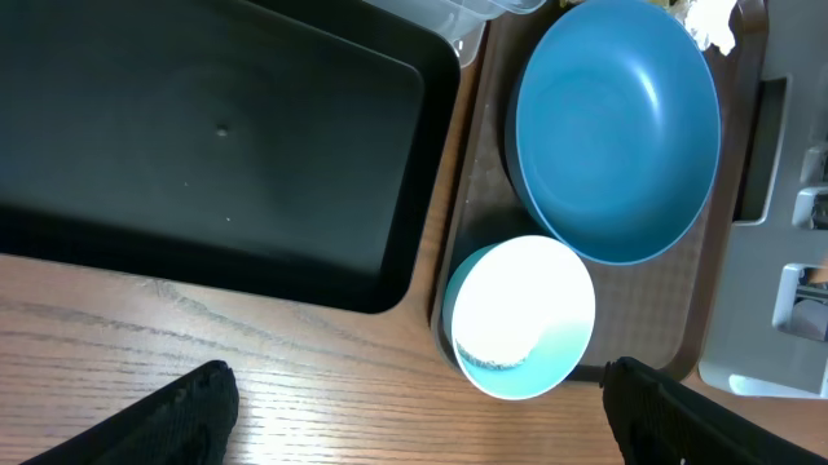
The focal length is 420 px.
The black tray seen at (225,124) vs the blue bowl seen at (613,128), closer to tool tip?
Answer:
The black tray
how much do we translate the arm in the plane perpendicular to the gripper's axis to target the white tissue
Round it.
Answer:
Right by 26 cm and up by 7 cm
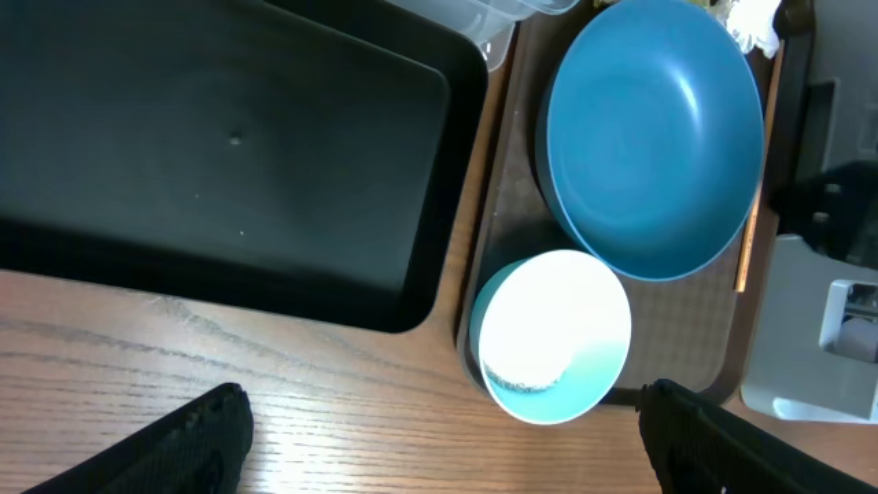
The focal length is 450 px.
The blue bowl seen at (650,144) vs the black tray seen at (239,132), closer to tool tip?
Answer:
The black tray
